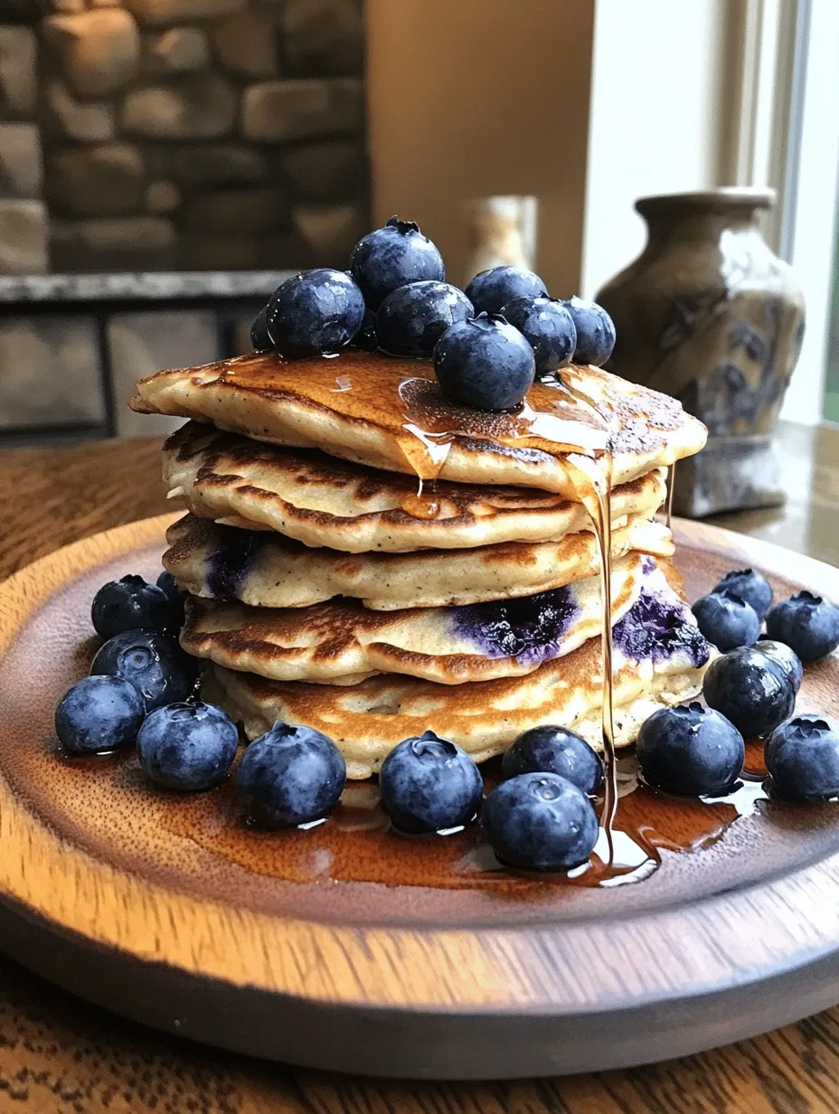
So how far away from us is the blueberry @ 541,822 in this picture? Roughly is fine.
Answer: 0.24 m
So how far away from us is the pancake @ 426,420 in this picture? Roughly is fine.
Answer: 0.27 m
So how far away from us is pixel 389,353 in this picture? Roughly is fine.
Answer: 0.30 m
